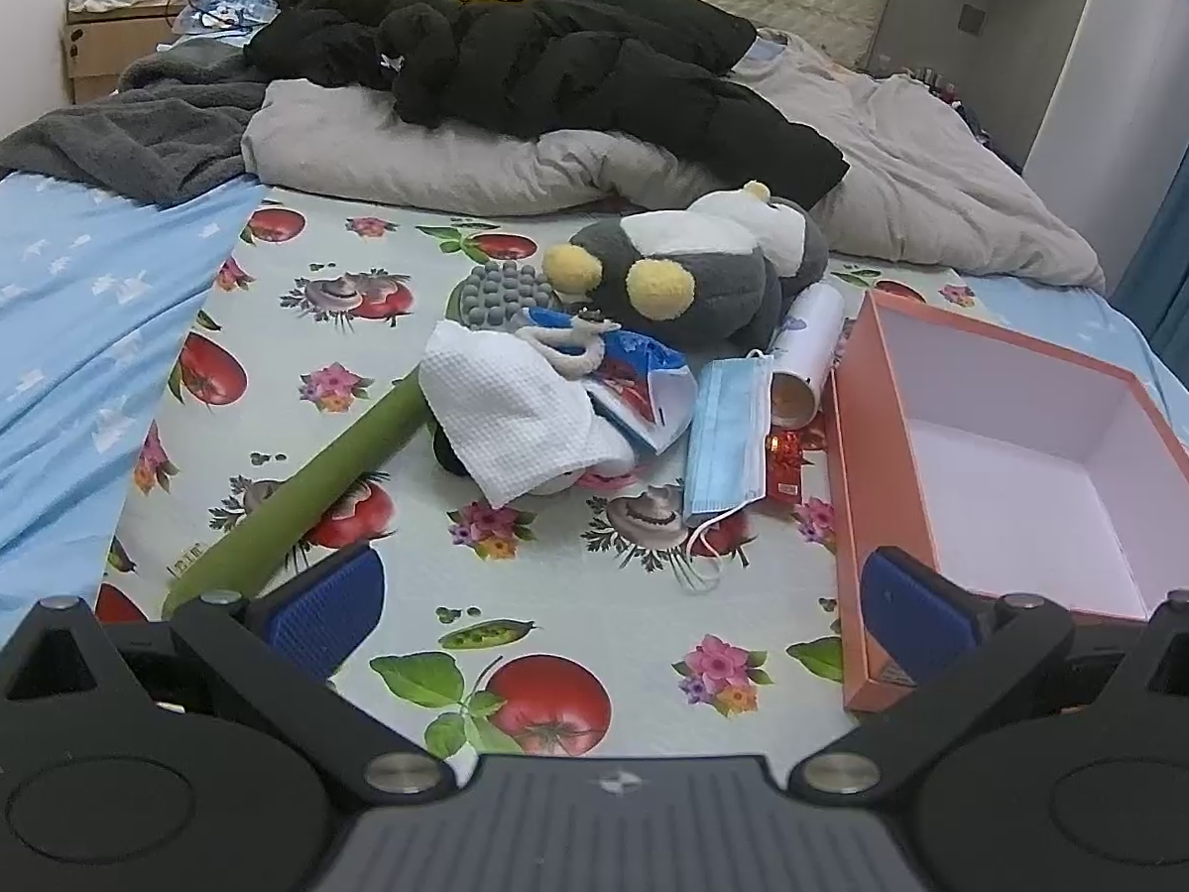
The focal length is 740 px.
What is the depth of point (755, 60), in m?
1.278
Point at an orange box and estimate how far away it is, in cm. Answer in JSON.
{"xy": [1019, 461], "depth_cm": 65.8}
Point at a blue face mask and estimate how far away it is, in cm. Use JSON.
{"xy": [733, 390], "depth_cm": 60.6}
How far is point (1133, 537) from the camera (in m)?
0.556
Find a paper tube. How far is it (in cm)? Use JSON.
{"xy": [810, 332], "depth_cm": 67.5}
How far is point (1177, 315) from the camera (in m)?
2.089
